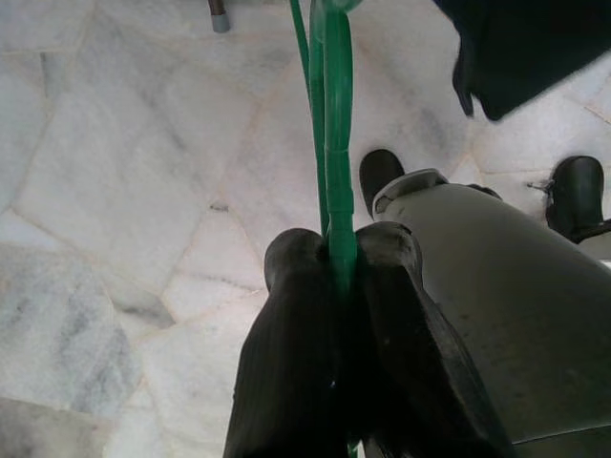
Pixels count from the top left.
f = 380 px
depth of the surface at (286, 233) Maybe 8.6cm.
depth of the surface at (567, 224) Maybe 57.3cm.
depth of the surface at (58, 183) Maybe 66.8cm.
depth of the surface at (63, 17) Maybe 61.1cm.
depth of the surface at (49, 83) Maybe 63.5cm.
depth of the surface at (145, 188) Maybe 65.0cm.
